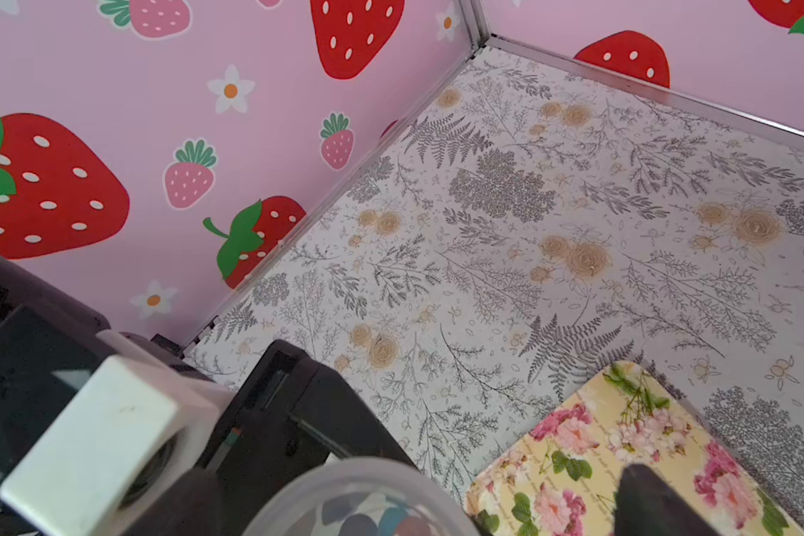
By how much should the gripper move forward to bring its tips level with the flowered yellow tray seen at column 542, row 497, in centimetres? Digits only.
23.3
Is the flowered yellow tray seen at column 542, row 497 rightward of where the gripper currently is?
yes
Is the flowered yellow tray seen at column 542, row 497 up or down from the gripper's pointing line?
down
